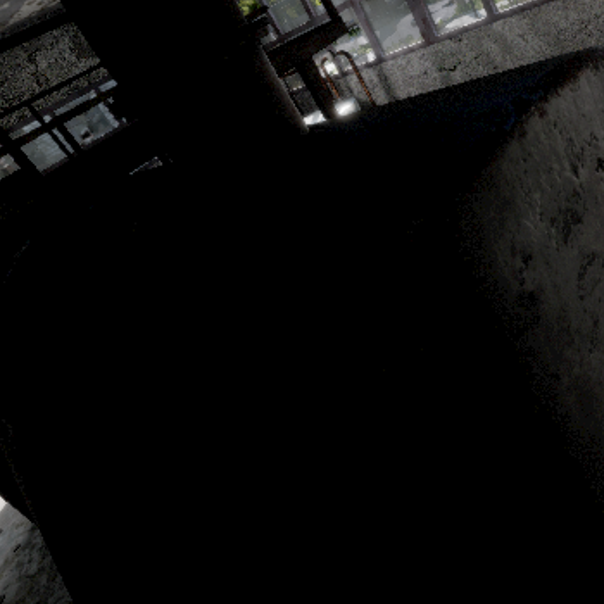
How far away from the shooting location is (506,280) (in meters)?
1.32

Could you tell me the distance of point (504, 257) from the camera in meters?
1.31

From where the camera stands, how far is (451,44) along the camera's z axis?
9.02m

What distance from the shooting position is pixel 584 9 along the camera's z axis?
23.0 ft

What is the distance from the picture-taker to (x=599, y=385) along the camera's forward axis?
1.61 metres

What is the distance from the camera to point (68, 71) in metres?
14.8

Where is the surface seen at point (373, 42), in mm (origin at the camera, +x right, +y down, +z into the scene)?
(1458, -5113, 10351)

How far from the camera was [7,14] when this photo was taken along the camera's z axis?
12.6m

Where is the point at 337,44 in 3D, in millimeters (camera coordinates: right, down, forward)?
(3736, -25062, 51630)

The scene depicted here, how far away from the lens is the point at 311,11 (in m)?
11.0

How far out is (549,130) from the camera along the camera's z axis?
1.36 meters

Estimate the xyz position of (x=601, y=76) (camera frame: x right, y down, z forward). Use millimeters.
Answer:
(902, -678, 1484)
